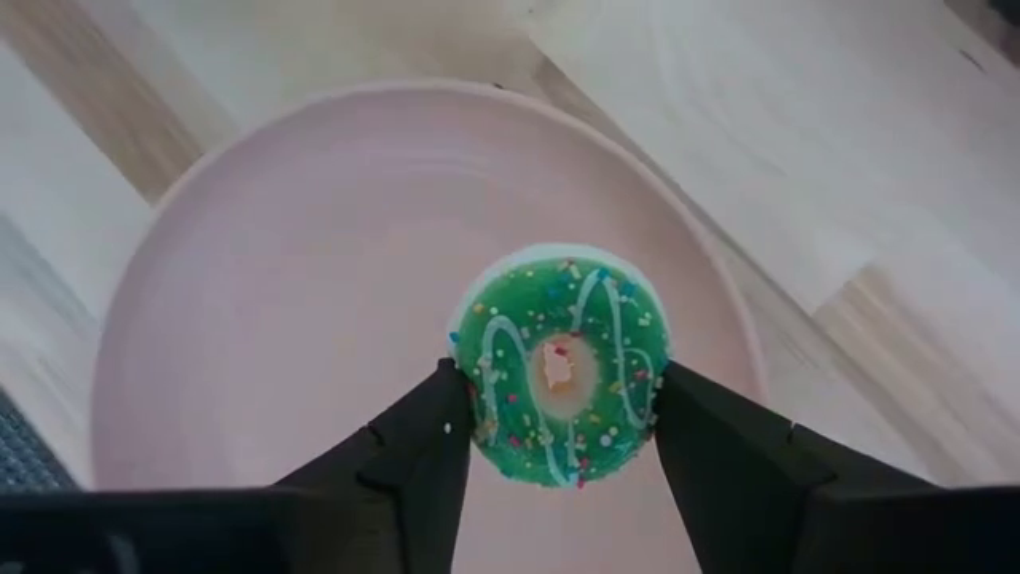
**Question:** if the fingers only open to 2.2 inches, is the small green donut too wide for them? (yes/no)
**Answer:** no

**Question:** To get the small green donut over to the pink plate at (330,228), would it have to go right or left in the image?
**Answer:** left

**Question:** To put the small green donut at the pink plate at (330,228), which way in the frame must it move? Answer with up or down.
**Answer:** up

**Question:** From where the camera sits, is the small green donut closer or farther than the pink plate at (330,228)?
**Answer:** closer

